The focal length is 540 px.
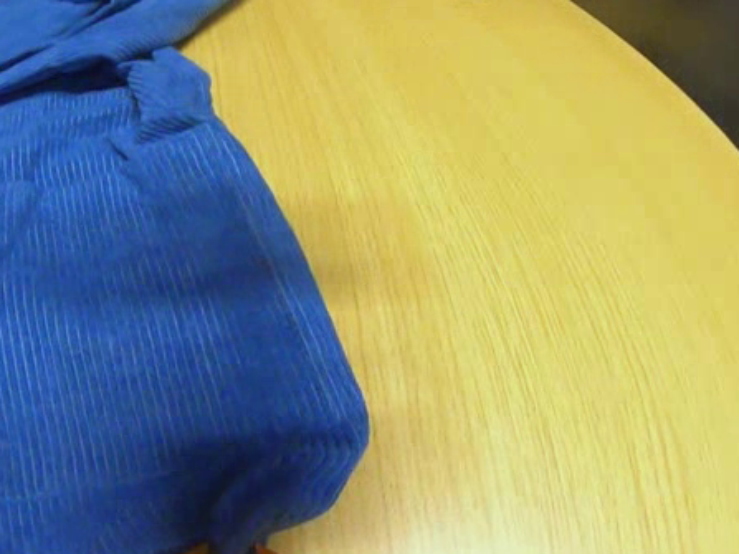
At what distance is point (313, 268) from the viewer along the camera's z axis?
0.629 ft

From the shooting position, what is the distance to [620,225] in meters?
0.235

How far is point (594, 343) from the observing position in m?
0.191

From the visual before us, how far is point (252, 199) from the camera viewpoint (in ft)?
0.639

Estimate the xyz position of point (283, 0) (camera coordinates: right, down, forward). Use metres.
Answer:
(-0.047, -0.244, 0.354)

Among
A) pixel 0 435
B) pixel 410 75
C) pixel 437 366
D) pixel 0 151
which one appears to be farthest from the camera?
pixel 410 75

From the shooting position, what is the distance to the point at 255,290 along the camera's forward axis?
172mm

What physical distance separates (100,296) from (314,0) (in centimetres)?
32.3

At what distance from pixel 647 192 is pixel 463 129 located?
10.6 cm

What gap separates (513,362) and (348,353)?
0.059 metres

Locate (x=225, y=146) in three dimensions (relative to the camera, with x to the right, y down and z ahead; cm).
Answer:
(-5.6, -6.3, 21.1)

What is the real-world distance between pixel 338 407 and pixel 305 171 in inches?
4.79

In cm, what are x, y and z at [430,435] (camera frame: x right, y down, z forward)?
(2.1, 5.5, 15.9)

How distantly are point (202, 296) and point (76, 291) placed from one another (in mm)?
45

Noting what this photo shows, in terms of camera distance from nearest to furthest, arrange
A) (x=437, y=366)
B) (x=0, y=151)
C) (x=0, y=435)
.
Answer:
(x=0, y=435)
(x=437, y=366)
(x=0, y=151)

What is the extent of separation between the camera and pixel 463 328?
185 millimetres

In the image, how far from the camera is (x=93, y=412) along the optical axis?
0.451 feet

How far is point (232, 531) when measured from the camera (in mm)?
124

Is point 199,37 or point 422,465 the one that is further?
point 199,37

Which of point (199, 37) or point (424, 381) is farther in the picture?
point (199, 37)

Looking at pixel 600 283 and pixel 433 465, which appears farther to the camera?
pixel 600 283

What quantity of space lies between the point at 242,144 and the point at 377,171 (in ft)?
0.205

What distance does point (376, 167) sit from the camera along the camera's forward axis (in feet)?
0.760
